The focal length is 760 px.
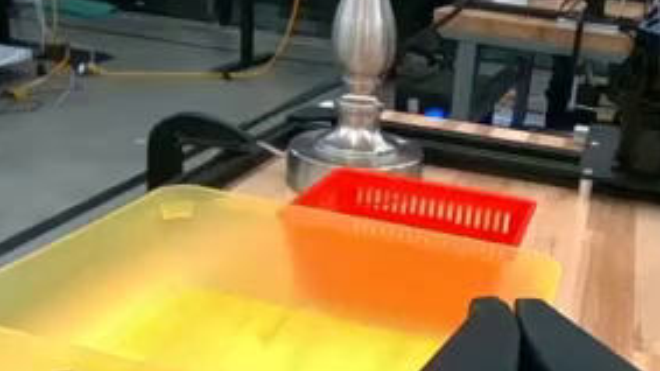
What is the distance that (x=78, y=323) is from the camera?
17.09 inches

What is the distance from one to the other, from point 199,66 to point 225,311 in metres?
4.549

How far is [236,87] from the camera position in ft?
14.932

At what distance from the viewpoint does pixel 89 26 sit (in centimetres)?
520.3

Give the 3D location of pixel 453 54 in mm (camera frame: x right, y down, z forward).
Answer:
(372, -388, 2232)

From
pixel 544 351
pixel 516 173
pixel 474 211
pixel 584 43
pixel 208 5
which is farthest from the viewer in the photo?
pixel 208 5

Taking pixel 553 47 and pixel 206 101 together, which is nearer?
pixel 553 47

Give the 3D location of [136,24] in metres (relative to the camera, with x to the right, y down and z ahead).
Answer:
(-1.242, -1.054, 5.240)

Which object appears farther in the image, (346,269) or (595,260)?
(595,260)

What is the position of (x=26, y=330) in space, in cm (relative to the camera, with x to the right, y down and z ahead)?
(-14.7, 7.2, 39.7)

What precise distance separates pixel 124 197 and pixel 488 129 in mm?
2261

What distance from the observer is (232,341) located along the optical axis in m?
0.452

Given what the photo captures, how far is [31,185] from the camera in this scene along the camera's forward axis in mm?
3012

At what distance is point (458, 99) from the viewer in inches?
88.83

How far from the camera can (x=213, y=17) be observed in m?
5.138

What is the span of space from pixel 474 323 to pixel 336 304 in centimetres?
38.9

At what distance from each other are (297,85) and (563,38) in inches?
113.47

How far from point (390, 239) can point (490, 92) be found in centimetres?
198.2

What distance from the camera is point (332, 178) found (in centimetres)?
57.9

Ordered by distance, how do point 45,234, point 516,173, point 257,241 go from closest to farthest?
point 257,241 → point 516,173 → point 45,234

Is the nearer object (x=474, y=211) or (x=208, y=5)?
(x=474, y=211)

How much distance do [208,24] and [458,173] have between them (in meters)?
4.600

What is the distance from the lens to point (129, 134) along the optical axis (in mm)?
3664
